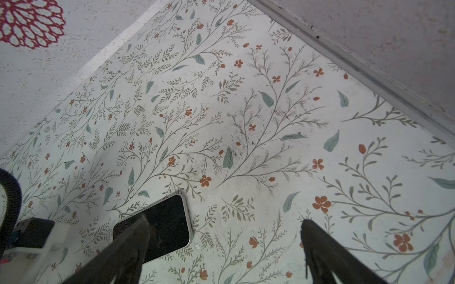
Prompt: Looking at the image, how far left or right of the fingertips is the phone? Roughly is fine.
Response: 10 cm left

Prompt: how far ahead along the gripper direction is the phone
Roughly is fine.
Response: Approximately 11 cm

